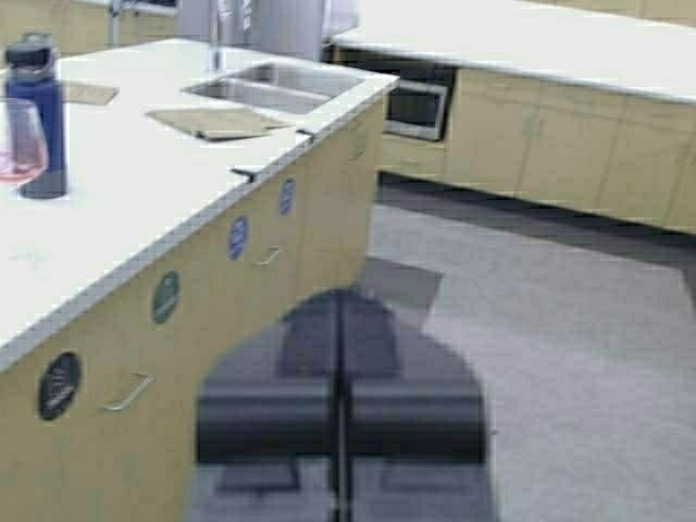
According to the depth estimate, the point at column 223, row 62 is 2.5 m from the camera.
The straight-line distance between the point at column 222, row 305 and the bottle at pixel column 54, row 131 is 0.5 m.
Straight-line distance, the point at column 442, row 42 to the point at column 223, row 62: 1.8 m.
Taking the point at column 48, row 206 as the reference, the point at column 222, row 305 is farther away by 0.3 m.
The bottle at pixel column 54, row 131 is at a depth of 1.1 m.
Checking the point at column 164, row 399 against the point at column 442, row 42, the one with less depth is the point at column 164, row 399.
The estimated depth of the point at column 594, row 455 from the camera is 2.1 m.
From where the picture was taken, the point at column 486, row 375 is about 2.5 m away.
